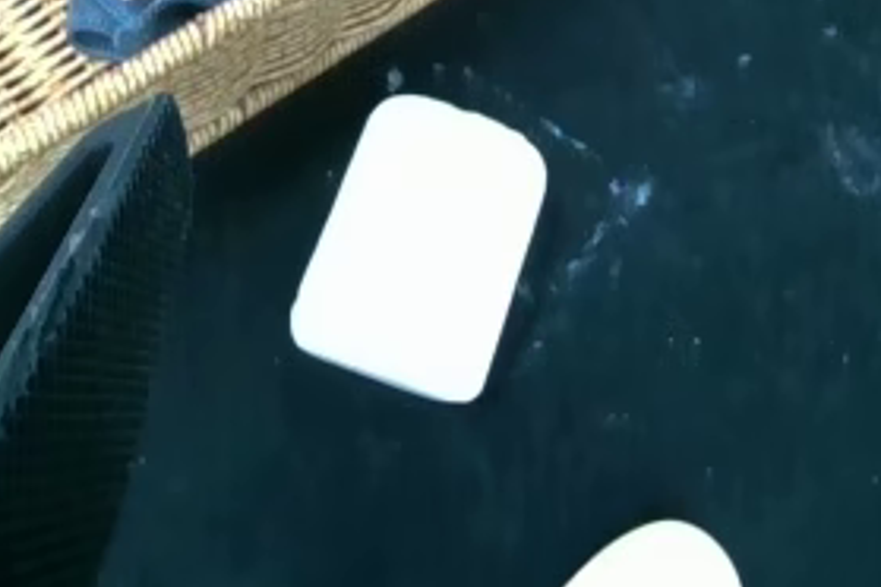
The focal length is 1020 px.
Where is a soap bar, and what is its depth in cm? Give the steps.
Location: (408, 291)
Endpoints: (377, 380), (467, 110)
Span in the image = √((467 - 377)² + (380 - 110)²) = 285 px
Actual span ≈ 8.6 cm
Depth = focal length · actual span / span in the image = 1020 · 8.6 / 285 = 30.8 cm
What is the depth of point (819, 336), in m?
0.331
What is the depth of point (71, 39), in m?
0.315
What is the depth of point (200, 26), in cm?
27.0
